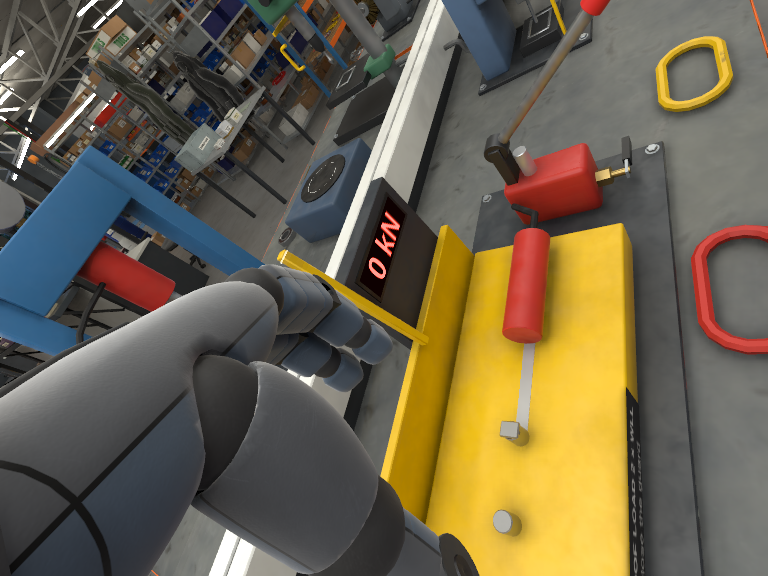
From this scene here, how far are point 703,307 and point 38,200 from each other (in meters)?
15.429

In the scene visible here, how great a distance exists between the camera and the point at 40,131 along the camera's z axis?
6.541 m

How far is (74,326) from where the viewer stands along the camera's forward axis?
3590 mm

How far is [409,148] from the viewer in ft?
3.407

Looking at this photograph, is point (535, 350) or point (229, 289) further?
point (535, 350)

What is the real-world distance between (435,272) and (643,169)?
0.396m

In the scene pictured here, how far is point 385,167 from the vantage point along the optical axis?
963 mm

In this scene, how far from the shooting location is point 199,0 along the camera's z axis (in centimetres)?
416.0

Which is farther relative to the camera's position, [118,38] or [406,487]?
[118,38]

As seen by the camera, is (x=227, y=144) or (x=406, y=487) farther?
(x=227, y=144)

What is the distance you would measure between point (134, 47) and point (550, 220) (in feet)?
22.092

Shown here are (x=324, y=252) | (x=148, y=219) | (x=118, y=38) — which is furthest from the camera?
(x=118, y=38)

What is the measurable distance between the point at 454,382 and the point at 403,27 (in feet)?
6.303

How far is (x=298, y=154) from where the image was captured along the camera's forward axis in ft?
16.111

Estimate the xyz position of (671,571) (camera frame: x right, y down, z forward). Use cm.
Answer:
(29.4, 29.0, 40.9)

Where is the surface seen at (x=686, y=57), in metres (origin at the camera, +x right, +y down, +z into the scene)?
(0.571, -0.435, 0.754)

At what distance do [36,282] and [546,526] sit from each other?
2.931 feet

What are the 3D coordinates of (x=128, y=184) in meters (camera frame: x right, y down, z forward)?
(-0.549, -0.223, 0.860)

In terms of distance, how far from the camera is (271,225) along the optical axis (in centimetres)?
423.4

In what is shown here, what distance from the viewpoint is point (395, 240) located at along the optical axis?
59.6 cm

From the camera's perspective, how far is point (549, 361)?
54.0 centimetres

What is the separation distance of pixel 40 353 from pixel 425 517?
5929 mm

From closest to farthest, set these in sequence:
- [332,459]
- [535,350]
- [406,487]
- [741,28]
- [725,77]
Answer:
[332,459] < [406,487] < [535,350] < [725,77] < [741,28]
